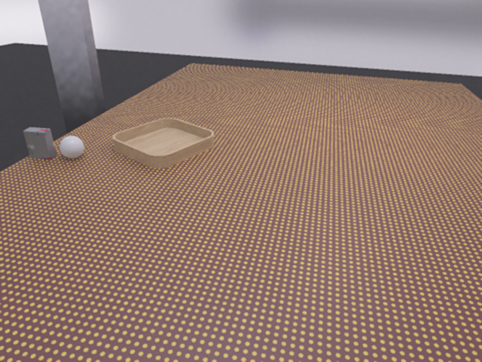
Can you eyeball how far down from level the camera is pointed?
29°.
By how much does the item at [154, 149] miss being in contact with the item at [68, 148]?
5.2 centimeters.
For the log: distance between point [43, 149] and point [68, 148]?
5.0 centimeters.
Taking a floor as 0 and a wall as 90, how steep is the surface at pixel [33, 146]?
90°.
